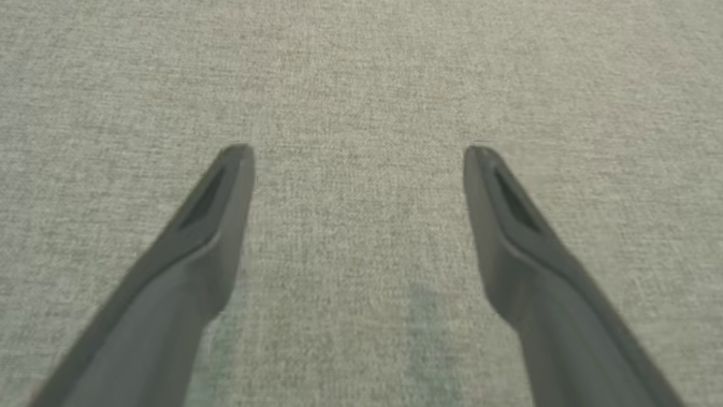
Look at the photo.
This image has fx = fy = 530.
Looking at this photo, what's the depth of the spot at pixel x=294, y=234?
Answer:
13.7 cm
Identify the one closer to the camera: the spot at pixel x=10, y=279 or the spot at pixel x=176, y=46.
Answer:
the spot at pixel x=10, y=279
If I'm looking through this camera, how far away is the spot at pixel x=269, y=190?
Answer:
14.4 cm
